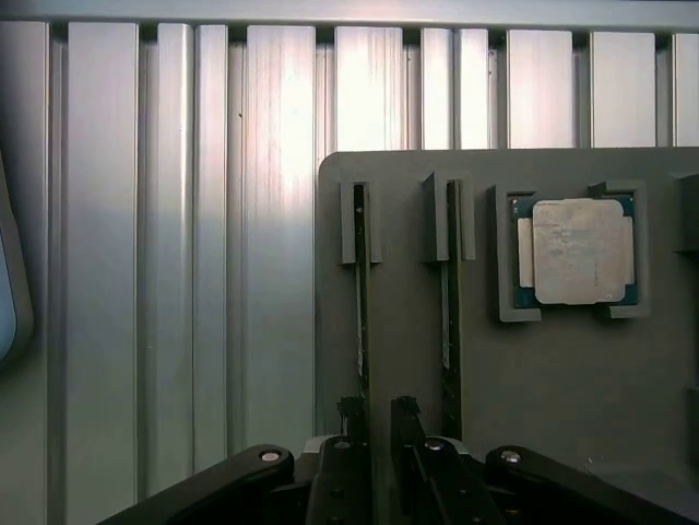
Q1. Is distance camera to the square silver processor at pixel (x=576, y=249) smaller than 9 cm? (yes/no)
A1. No.

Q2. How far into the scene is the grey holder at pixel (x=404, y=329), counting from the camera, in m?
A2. 0.186 m.

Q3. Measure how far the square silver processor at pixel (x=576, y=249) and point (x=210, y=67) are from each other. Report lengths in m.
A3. 0.180 m.

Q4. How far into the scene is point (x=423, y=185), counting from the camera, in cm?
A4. 18.7 cm.

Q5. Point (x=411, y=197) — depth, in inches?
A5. 7.4 in.

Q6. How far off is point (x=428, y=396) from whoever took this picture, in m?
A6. 0.186 m.

